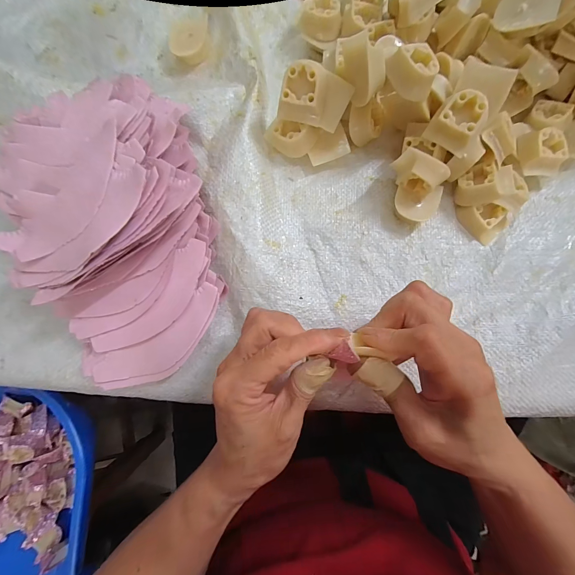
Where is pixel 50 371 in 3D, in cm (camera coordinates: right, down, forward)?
(-20.0, 7.1, 24.5)

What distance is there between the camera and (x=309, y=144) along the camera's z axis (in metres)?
0.267

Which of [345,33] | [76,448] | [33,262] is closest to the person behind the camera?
[33,262]

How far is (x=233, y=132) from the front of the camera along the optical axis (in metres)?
0.263

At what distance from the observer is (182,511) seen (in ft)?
0.624

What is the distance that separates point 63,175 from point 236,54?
194 mm

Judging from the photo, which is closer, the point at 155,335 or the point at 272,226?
the point at 155,335

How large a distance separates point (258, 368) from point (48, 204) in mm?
187

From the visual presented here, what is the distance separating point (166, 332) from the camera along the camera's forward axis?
9.18 inches

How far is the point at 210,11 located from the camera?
0.294 meters

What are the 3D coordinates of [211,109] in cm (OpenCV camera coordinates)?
(-7.2, -17.0, 27.5)

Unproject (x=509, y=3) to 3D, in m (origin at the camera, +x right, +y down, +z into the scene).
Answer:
(0.199, -0.254, 0.255)

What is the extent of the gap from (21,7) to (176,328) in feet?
1.264

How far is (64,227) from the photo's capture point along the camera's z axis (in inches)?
8.03

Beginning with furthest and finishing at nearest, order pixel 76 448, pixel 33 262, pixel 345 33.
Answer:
1. pixel 76 448
2. pixel 345 33
3. pixel 33 262

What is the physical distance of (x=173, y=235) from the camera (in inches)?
9.36

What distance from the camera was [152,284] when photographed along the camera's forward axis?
0.236 metres

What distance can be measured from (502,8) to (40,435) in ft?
2.419

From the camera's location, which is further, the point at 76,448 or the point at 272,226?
the point at 76,448

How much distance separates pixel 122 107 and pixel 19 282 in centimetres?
15.0

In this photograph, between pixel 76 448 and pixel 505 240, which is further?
pixel 76 448

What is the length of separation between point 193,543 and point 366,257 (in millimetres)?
252

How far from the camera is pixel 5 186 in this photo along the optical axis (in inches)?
8.50
